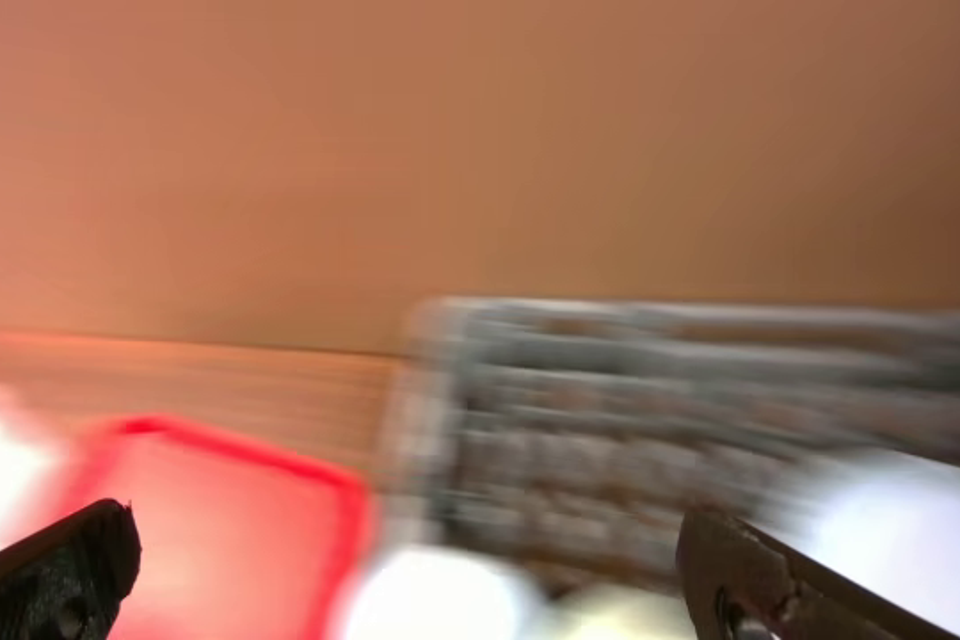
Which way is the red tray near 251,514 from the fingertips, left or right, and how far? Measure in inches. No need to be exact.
left by 5 inches
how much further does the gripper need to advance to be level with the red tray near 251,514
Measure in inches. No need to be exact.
12 inches
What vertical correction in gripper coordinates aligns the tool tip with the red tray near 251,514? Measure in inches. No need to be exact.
down by 11 inches
